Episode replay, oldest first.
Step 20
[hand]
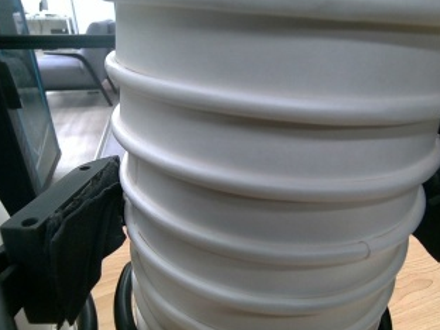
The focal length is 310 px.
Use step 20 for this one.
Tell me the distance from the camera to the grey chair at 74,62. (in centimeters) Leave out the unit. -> 284.1
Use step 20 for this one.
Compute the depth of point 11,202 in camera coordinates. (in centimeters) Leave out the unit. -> 132.1
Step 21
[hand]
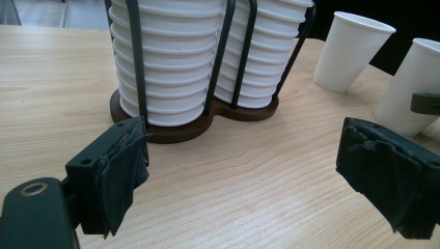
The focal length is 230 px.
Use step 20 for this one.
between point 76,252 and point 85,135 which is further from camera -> point 85,135
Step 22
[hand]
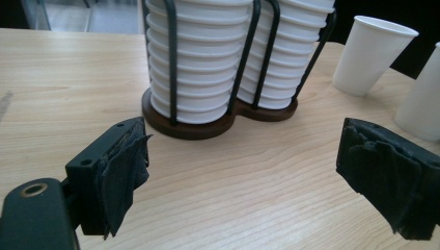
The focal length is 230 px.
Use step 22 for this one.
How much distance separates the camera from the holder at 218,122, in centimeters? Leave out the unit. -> 24.0
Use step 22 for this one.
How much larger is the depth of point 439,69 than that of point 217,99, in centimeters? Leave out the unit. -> 5.3
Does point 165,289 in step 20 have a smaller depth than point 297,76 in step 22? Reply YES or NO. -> YES
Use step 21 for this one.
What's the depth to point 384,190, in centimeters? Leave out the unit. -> 7.5
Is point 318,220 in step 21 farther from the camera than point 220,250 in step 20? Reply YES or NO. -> YES
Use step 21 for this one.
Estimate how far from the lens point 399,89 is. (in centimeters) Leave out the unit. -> 29.7
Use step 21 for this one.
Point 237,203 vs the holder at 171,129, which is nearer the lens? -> point 237,203
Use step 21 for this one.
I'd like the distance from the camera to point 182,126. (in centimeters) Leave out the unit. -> 21.6
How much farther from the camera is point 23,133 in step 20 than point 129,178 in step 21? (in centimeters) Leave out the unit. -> 122.0
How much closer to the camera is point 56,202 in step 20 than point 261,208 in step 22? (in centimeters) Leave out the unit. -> 10.8
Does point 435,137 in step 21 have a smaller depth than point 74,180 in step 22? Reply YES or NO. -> NO
